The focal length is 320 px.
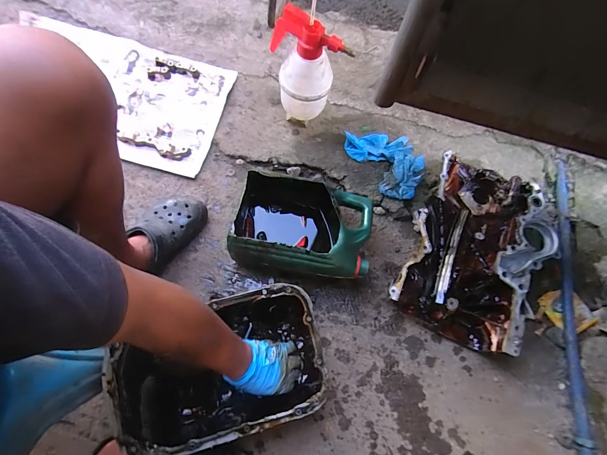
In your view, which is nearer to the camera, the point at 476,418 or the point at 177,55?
the point at 476,418

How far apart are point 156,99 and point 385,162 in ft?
1.944

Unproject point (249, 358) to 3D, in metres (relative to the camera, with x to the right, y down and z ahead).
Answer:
(-0.086, 0.208, 0.508)

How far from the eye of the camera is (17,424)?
0.394 metres

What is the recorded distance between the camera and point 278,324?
2.055ft

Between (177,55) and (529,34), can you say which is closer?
(529,34)

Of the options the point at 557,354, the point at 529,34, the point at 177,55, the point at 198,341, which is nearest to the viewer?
the point at 198,341

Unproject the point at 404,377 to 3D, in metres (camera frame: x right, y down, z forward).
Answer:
(0.202, 0.299, 0.640)

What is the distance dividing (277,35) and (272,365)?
612 millimetres

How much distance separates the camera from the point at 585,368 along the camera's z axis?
2.051ft

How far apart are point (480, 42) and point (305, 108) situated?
1.135 ft

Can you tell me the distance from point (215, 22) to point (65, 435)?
3.217 ft

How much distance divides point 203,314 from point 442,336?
526mm

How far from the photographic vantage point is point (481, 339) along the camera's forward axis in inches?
25.77

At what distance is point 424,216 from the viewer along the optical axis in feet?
2.232

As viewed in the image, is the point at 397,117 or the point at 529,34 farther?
the point at 397,117

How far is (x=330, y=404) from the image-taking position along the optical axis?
61.1cm

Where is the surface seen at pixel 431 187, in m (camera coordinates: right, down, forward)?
(0.310, -0.098, 0.778)

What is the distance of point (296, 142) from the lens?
79.3 cm

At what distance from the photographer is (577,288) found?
2.448 ft

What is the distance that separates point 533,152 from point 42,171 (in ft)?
3.216

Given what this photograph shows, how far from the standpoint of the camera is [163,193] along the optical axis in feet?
2.414

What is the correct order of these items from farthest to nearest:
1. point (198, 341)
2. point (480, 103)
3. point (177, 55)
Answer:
point (177, 55), point (480, 103), point (198, 341)
